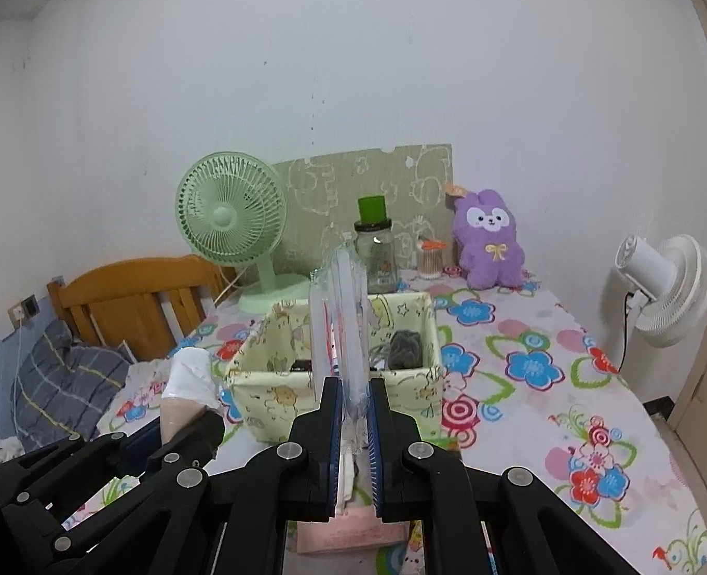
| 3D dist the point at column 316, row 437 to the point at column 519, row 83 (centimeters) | 77.9 |
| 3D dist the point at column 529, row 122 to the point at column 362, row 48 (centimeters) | 40.0 |
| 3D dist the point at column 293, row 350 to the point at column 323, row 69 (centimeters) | 59.0 |
